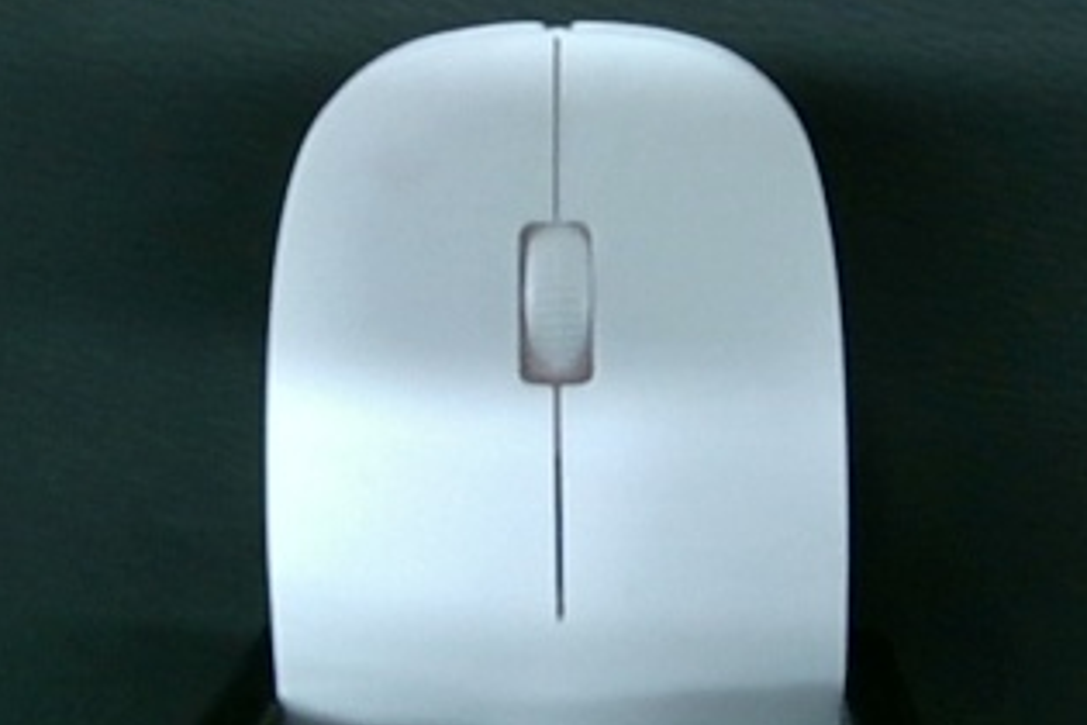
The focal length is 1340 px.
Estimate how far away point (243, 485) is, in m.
0.159
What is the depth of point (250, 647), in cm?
14.9
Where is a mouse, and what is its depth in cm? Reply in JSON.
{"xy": [564, 554], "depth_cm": 12.7}
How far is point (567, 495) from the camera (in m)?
0.127
